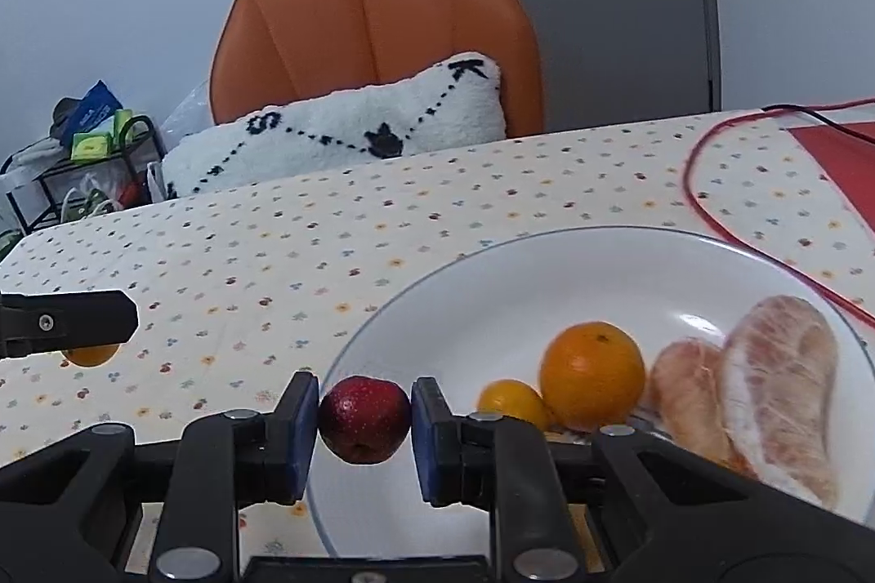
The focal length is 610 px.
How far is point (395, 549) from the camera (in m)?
0.181
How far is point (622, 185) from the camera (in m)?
0.370
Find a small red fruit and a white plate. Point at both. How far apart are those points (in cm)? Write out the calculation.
Small red fruit: at (364, 419), depth ≈ 11.8 cm
White plate: at (433, 292), depth ≈ 26.8 cm
Difference across the image ≈ 3.2 cm
Depth difference = 26.8 − 11.8 = 15.0 cm
Distance = √(difference across the image² + depth difference²) = √(3.2² + 15.0²) = 15.3 cm
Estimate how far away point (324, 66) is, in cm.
88.9
